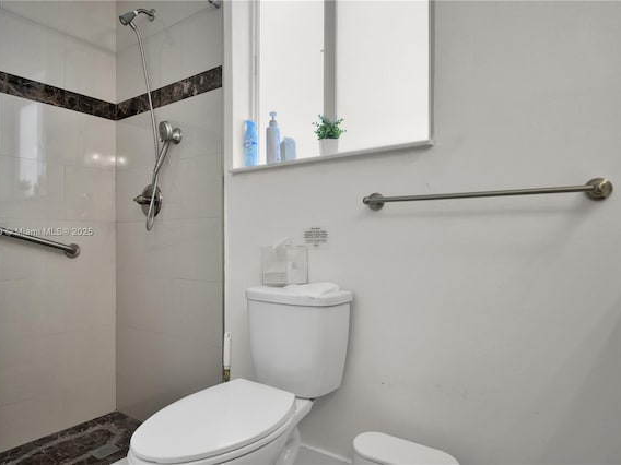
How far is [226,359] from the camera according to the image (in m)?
1.52

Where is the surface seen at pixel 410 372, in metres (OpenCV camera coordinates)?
(0.31, 0.44, 1.27)

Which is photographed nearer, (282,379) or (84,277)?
(282,379)

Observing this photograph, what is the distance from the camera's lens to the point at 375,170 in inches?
52.3

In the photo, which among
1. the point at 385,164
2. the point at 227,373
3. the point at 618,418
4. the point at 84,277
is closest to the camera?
the point at 618,418

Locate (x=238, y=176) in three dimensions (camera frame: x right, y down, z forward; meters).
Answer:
(-0.30, -0.23, 1.66)

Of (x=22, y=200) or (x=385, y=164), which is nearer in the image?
(x=385, y=164)

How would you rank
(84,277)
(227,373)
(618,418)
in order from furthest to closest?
1. (84,277)
2. (227,373)
3. (618,418)

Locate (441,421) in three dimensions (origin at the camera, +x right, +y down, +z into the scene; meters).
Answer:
(0.39, 0.57, 1.21)

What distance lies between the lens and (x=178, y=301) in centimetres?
184

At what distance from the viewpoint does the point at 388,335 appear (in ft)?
4.29

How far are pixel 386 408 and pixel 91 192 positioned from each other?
1.73m

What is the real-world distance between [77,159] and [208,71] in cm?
81

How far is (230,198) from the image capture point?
1684 mm

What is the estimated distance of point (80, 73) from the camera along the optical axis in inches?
78.5

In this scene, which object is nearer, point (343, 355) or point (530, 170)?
point (530, 170)

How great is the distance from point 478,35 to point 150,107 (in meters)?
1.49

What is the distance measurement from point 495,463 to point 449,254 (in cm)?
60

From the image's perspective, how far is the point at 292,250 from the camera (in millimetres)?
1499

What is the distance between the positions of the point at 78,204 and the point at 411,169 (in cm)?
163

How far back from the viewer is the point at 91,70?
80.1 inches

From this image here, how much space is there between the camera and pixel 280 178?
1538 millimetres

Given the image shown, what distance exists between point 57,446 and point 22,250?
887 millimetres
